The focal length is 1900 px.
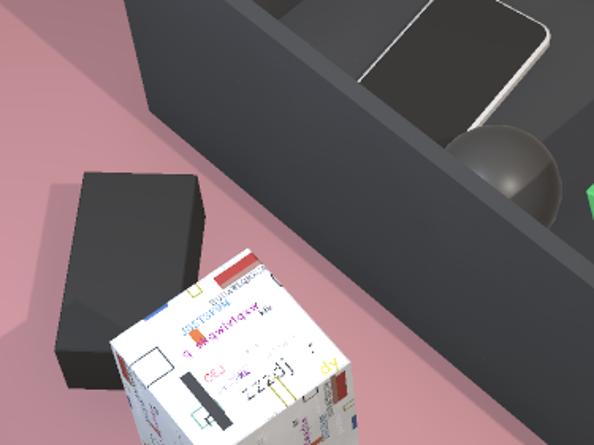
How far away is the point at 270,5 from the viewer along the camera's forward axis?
105.9cm

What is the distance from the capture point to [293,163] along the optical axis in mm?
939

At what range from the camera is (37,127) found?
1051 millimetres

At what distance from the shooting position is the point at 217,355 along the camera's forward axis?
0.737m
